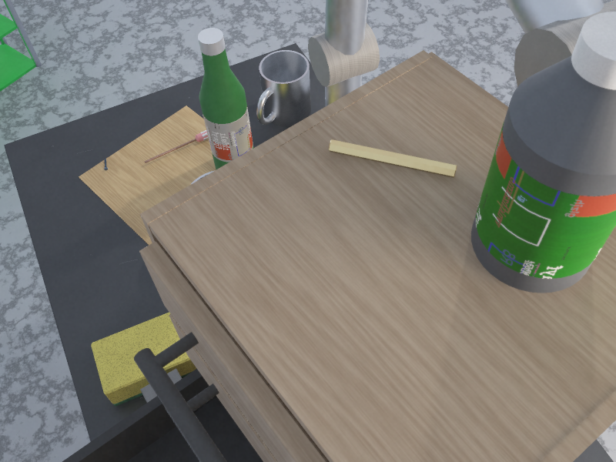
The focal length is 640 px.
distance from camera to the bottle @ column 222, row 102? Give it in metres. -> 0.80
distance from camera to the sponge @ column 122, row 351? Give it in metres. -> 0.73
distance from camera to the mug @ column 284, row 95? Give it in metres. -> 0.93
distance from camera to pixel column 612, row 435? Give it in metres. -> 1.31
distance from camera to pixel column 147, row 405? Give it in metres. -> 0.50
